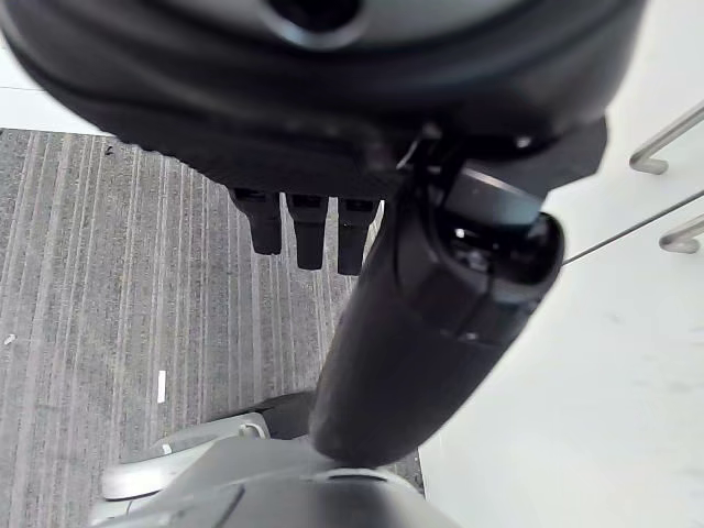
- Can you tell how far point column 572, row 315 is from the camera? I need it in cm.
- ~29 centimeters.
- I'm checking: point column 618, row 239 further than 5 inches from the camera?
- Yes.
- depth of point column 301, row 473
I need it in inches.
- ~4 inches.
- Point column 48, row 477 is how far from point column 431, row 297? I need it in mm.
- ~654 millimeters.
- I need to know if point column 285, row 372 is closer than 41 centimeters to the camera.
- No.
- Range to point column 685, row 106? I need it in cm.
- ~20 centimeters.
